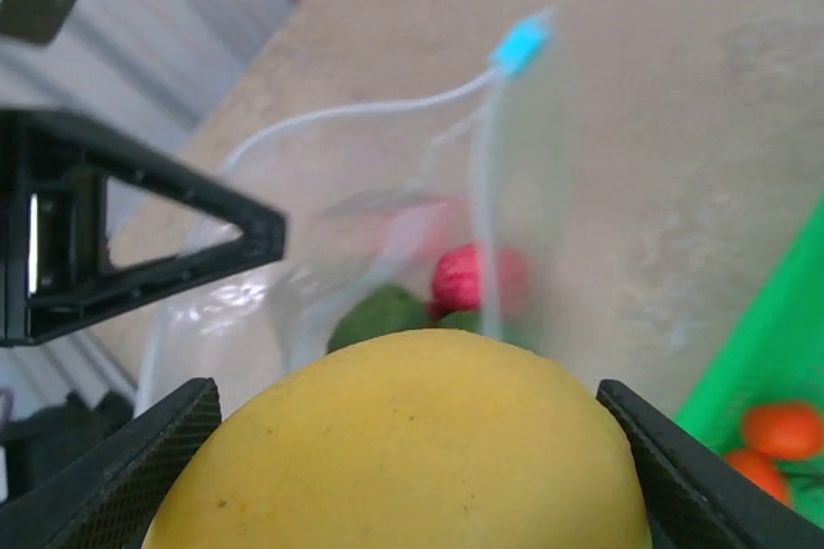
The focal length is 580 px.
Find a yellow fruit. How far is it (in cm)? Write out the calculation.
Pixel: (420, 450)
Endpoints: (198, 451), (629, 451)
Apparent span = 629 − 198 = 431 px
Real span ≈ 6.0 cm
Distance from the camera = focal length × real span / apparent span = 580 × 6.0 / 431 = 8.1 cm
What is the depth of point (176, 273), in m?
0.181
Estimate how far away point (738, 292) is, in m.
0.414
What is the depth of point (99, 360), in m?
0.591
